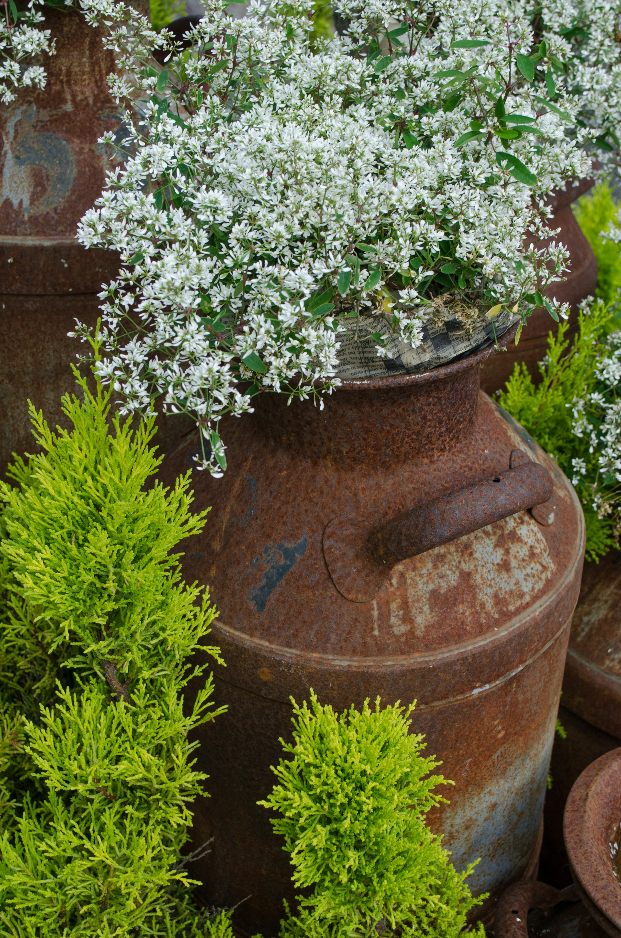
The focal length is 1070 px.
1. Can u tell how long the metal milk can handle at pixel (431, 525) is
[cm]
18.2 cm.
